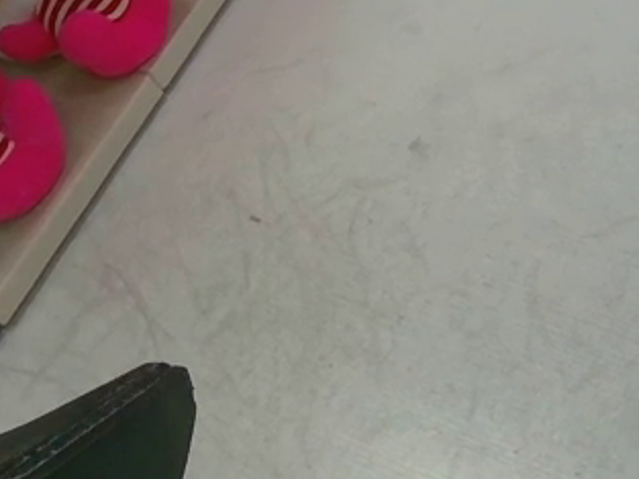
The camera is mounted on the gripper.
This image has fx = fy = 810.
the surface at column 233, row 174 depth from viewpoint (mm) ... 633
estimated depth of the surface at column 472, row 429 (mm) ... 458
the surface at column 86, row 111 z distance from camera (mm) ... 687
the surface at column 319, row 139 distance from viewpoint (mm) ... 619
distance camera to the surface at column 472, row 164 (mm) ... 554
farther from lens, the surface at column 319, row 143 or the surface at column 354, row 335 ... surface at column 319, row 143
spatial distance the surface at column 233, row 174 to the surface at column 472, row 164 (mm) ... 188
